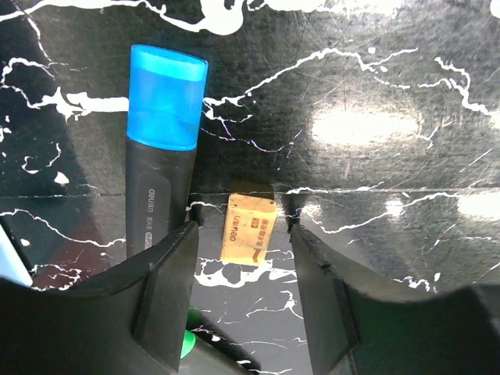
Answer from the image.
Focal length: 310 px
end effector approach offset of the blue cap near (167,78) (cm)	1.4
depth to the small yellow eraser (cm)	13.7
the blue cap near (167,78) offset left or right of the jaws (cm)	2.7 left
